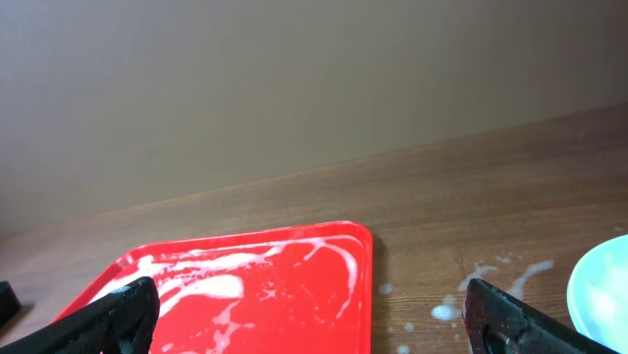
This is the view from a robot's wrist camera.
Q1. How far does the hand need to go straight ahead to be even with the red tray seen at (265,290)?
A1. Around 20.8 cm

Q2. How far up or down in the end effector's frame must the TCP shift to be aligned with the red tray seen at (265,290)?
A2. 20.3 cm down

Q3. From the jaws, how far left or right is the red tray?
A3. 5.4 cm to the left

